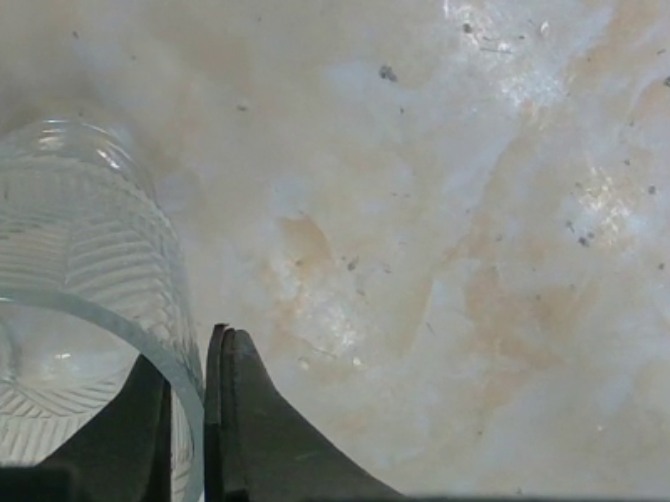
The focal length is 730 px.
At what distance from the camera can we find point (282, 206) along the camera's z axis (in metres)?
0.228

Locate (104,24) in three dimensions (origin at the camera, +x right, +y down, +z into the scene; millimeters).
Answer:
(-68, -67, 205)

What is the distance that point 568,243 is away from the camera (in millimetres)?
245

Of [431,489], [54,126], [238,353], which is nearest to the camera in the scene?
[431,489]

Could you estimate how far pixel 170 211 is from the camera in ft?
0.732

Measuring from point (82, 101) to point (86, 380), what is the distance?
0.094 meters

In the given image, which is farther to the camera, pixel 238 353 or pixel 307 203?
pixel 307 203

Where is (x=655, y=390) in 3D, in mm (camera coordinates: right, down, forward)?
(105, 47, 265)

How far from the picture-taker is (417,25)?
219mm

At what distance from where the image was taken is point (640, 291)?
0.832ft

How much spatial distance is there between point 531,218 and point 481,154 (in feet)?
0.088

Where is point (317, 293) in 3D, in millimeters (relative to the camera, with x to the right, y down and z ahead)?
(-7, 14, 239)

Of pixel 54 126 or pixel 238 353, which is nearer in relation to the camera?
pixel 238 353

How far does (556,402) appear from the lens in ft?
0.859

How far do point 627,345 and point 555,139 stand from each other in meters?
0.075

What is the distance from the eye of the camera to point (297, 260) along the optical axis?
0.234 metres

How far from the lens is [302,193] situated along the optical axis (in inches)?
8.98

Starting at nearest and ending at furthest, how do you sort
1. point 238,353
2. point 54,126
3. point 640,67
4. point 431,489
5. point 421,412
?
point 431,489 → point 238,353 → point 54,126 → point 640,67 → point 421,412

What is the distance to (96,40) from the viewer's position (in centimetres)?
20.6

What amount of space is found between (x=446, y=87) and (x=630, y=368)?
115mm

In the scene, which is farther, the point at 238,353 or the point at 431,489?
the point at 238,353

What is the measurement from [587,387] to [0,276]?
208mm

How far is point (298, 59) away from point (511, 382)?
0.423 ft
